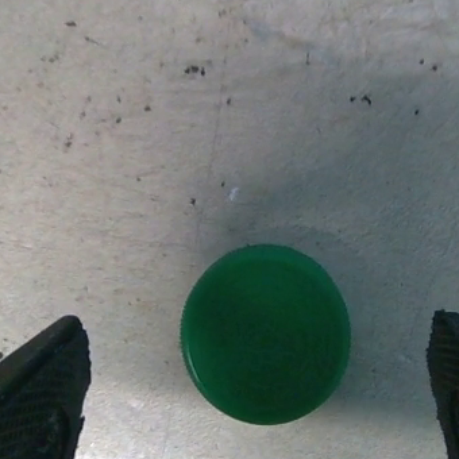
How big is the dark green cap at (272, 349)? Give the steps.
Real size: about 3.9 cm
Edge pixels: (225, 254), (305, 415)
Size in pixels = sqrt((305 - 225)^2 + (415 - 254)^2) = 180 px
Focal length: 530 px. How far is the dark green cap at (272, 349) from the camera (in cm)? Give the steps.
Distance = focal length * real size / size in pixels = 530 * 3.9 / 180 = 11.5 cm
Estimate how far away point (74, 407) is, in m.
0.090
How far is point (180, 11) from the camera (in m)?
0.141
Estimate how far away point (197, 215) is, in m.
0.135
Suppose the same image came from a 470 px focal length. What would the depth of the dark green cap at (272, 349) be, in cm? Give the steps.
Distance = focal length * real size / size in pixels = 470 * 3.9 / 180 = 10.2 cm
